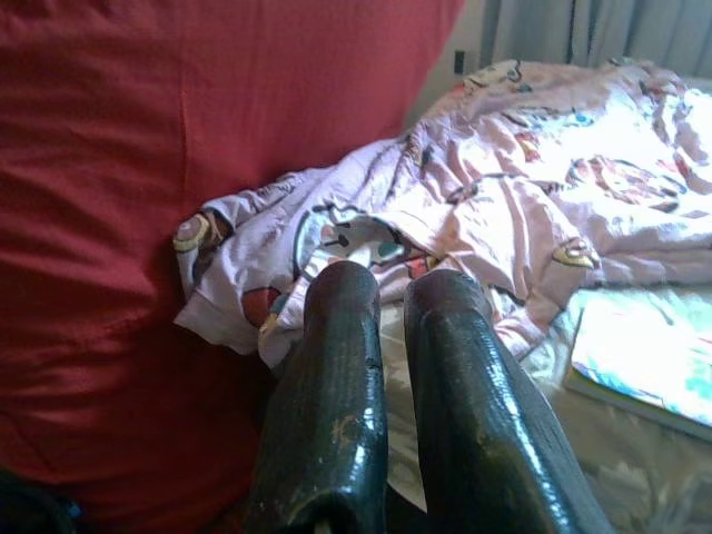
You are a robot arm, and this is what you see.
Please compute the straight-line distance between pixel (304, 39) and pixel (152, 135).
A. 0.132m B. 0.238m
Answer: B
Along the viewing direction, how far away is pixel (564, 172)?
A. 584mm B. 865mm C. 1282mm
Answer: B
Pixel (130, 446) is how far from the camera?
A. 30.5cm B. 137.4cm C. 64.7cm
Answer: C
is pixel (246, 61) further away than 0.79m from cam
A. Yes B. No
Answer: B
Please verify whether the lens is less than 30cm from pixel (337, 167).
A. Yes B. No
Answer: B
